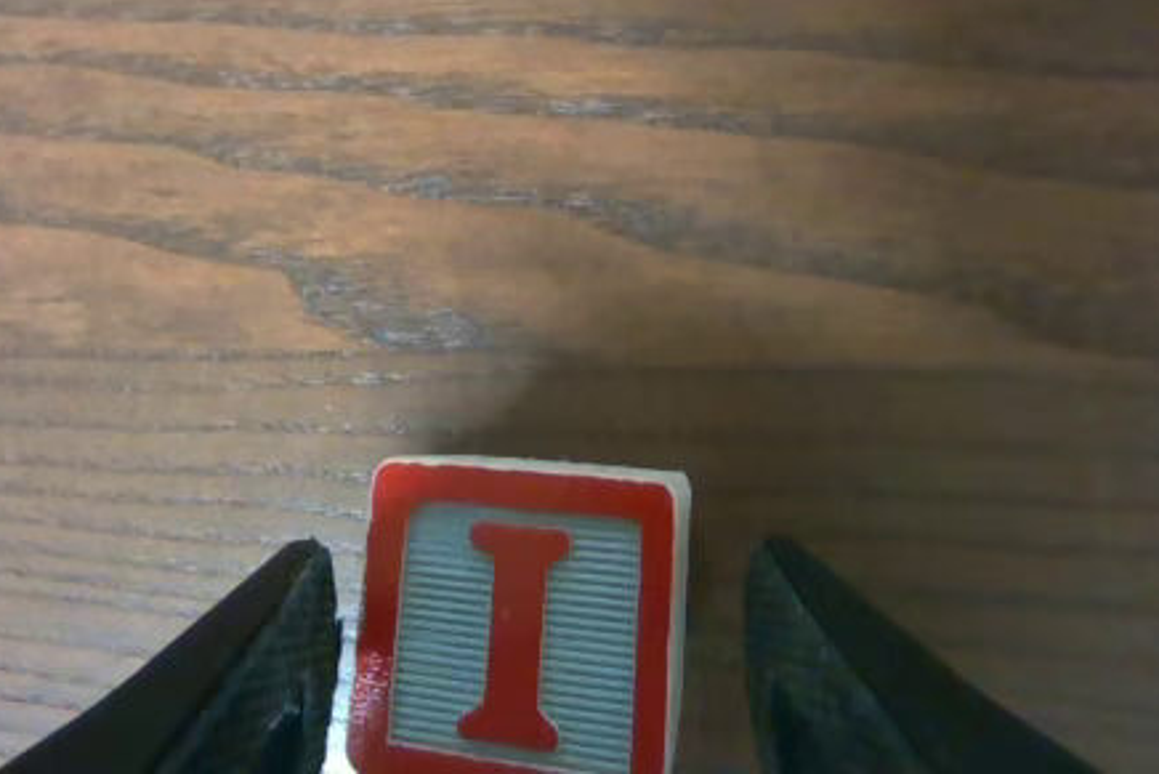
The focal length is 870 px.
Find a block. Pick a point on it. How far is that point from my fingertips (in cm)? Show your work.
Where the fingertips would meet: pixel (527, 608), depth ≈ 9.5 cm
Block: pixel (527, 551), depth ≈ 8.0 cm
Forward = object depth − fingertip depth = 8.0 − 9.5 = -1.5 cm
Right of the fingertips ≈ 0.0 cm
Down from the fingertips ≈ -1.1 cm
Total distance = √(forward² + right² + down²) = √((-1.5)² + 0.0² + (-1.1)²) = 1.9 cm
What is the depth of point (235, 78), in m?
0.133
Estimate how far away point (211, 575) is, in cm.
11.8
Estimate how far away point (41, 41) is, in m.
0.142
